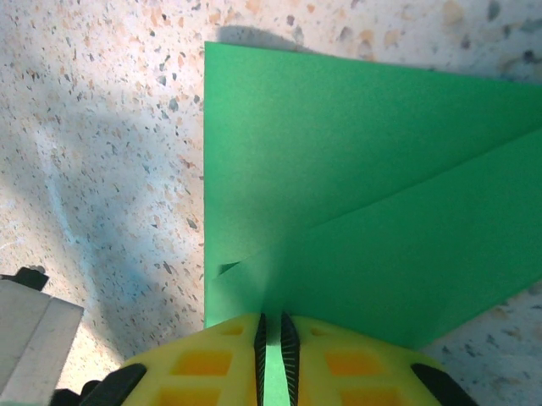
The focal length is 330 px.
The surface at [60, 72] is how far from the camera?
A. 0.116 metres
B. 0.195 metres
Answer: A
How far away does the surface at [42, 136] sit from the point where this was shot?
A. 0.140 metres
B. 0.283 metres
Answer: A
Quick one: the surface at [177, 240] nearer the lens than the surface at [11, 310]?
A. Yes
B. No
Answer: B
